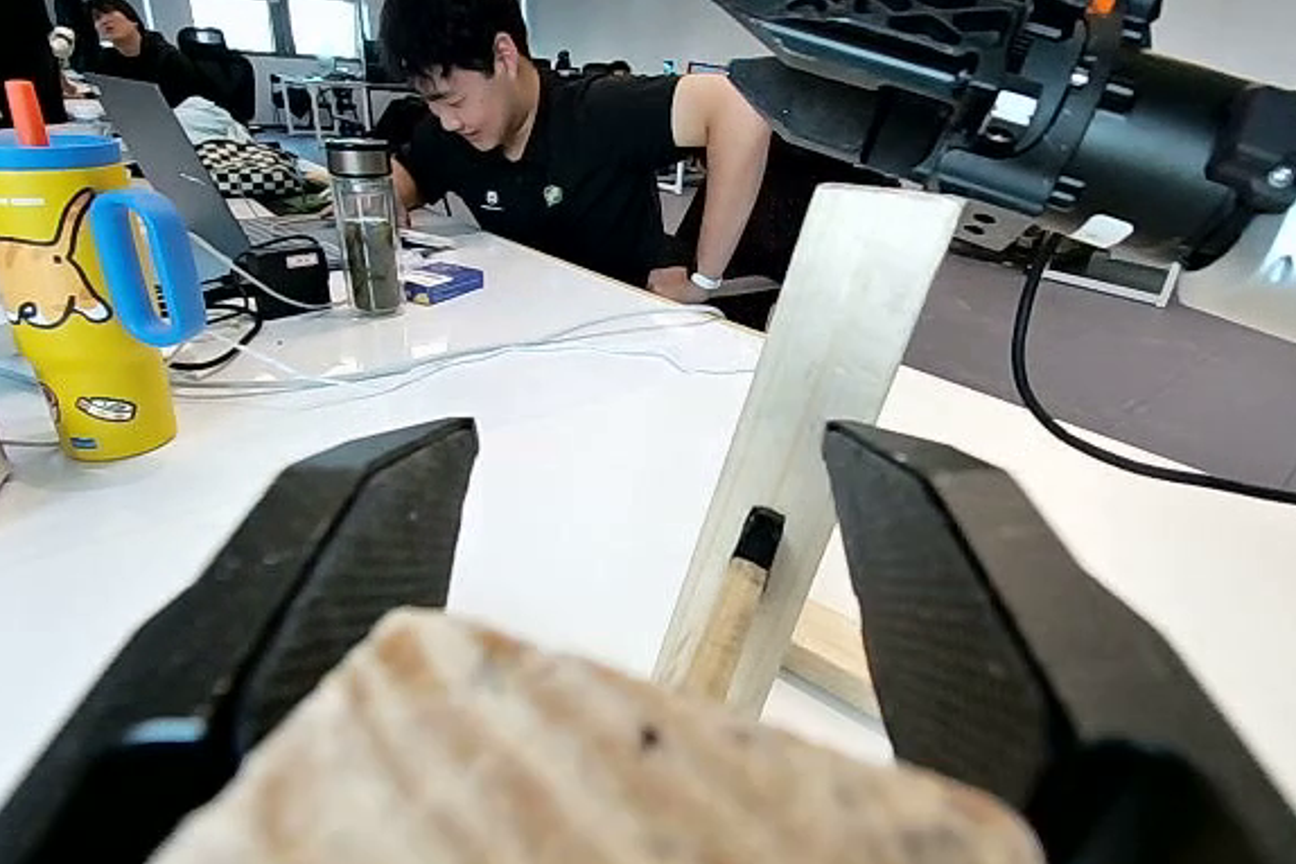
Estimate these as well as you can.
Work out how long the yellow cup at [37, 197] is. (Unit: inches) Tell me briefly.
=> I'd guess 8.0 inches.
Would a 10 inches slot accommodate the yellow cup at [37, 197] widthwise?
=> yep
